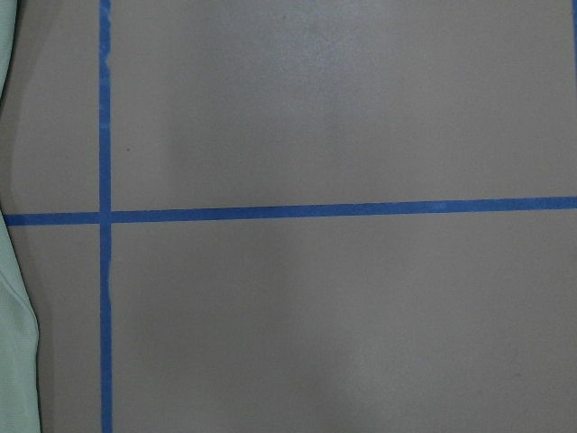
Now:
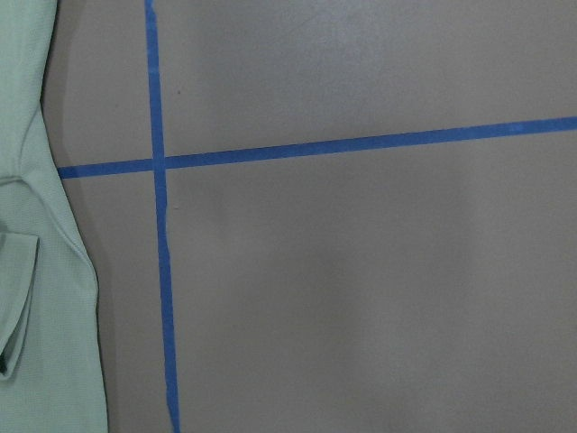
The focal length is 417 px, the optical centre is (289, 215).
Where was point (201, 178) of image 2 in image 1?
[146, 234]
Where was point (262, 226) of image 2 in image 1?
[202, 284]
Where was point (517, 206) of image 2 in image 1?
[437, 277]
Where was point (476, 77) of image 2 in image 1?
[407, 156]
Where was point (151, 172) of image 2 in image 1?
[97, 225]
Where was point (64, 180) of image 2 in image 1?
[10, 228]
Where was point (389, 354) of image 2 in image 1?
[313, 409]
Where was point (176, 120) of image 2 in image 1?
[124, 176]
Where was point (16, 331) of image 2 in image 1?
out of view
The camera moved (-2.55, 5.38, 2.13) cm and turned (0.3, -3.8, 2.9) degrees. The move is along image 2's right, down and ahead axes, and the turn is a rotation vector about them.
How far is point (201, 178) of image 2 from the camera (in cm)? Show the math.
Same point in image 1: (146, 234)
Lens distortion: small
Corrected for the turn = (146, 234) rotated by (-0.3, 3.8, -2.9) degrees = (177, 242)
Shift in y = 242 - 178 = 64 px
Pixels from centre = 242 - 215 = 27 px
Depth = (focal length * move down - pixels from centre * move ahead) / shift = (417 * 5.38 - 27 * 2.13) / 64 = (2243.46 - 57.51) / 64 = 2185.95 / 64 = 34.2 cm
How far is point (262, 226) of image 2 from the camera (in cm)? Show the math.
Same point in image 1: (202, 284)
Lens distortion: small
Corrected for the turn = (202, 284) rotated by (-0.3, 3.8, -2.9) degrees = (234, 289)
Shift in y = 289 - 226 = 63 px
Pixels from centre = 289 - 215 = 74 px
Depth = (focal length * move down - pixels from centre * move ahead) / shift = (417 * 5.38 - 74 * 2.13) / 63 = (2243.46 - 157.62) / 63 = 2085.84 / 63 = 33.1 cm
